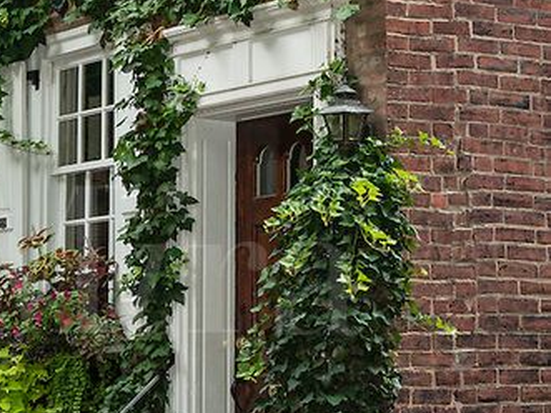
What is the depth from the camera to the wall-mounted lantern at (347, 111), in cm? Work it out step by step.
Edge pixels: (332, 91), (361, 140)
Actual size parallel to the image plane: about 24.6 cm
Size in the image = sqrt((361 - 332)^2 + (140 - 91)^2) = 57 px
Focal length: about 1750 px
Depth = focal length * actual size / size in the image = 1750 * 24.6 / 57 = 755.3 cm
